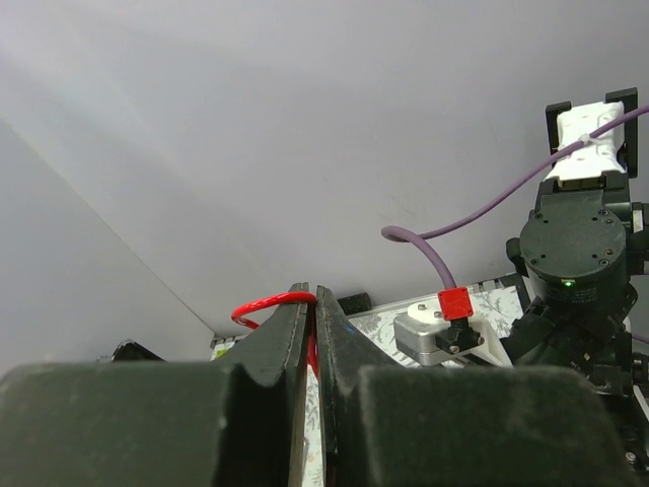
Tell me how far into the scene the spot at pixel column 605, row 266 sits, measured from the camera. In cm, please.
22.5 centimetres
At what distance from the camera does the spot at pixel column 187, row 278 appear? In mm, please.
914 millimetres
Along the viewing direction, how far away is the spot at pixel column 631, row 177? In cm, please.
48.9 centimetres
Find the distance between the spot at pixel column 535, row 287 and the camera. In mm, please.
267 millimetres
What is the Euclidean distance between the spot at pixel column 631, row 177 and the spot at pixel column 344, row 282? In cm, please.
52.4 centimetres
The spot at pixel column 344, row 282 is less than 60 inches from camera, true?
yes
